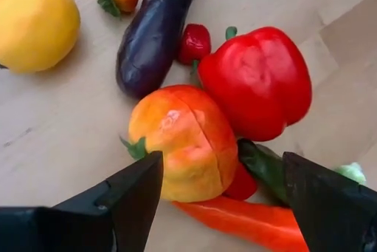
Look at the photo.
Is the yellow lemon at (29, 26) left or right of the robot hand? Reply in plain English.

Confirmed: left.

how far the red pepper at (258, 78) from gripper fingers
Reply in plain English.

Close to 72 millimetres.

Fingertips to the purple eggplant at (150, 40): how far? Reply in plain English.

About 101 millimetres.

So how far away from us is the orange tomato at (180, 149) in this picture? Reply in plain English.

Roughly 134 millimetres.

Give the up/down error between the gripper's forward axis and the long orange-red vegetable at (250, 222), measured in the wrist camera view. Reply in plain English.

A correction of 83 millimetres down.

